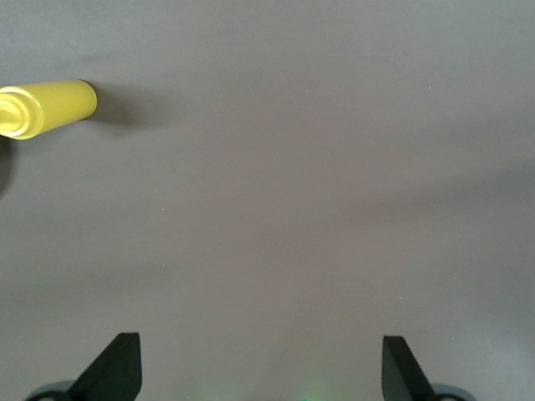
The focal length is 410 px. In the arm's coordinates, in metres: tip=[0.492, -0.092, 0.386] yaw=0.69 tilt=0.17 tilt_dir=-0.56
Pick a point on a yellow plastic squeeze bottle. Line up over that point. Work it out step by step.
Yellow plastic squeeze bottle: pixel (39, 111)
Going straight down, the gripper lands at: (265, 159)
Offset right in the image: about -0.205 m
Offset up in the image: about 0.075 m
Image right, in the arm's axes = (cos(yaw), sin(yaw)) = (cos(0.69), sin(0.69)) = (0.771, 0.637)
Image up, in the arm's axes = (-sin(yaw), cos(yaw)) = (-0.637, 0.771)
Move = offset right * image right + offset up * image up = -0.205 * (0.771, 0.637) + 0.075 * (-0.637, 0.771) = (-0.206, -0.073) m
Target = tip + move = (0.492, -0.092) + (-0.206, -0.073) = (0.286, -0.165) m
Distance to move = sqrt((-0.206)^2 + (-0.073)^2) = 0.219 m
Lined up before the move (within 0.02 m)? 0.219 >= 0.02, so no
